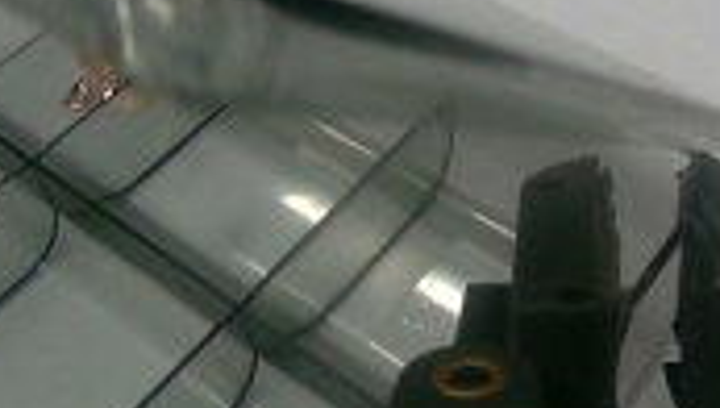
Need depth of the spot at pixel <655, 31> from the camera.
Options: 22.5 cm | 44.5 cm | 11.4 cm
22.5 cm
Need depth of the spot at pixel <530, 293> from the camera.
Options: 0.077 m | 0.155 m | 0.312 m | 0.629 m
0.077 m
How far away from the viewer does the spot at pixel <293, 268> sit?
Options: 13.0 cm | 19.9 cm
19.9 cm
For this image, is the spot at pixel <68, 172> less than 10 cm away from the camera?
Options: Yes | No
No
